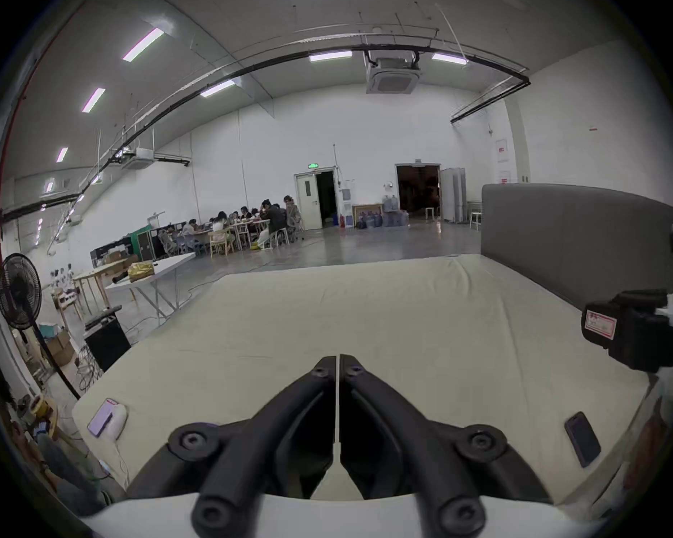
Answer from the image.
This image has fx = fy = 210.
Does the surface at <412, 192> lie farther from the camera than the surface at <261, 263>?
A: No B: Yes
B
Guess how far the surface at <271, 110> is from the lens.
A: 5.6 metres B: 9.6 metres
A
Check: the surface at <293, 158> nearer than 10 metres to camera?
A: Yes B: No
A
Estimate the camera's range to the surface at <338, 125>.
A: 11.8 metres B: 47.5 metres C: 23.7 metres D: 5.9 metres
D
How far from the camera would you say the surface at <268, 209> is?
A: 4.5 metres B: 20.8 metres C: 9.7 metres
A
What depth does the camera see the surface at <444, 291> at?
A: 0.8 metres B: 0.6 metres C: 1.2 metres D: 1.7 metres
A
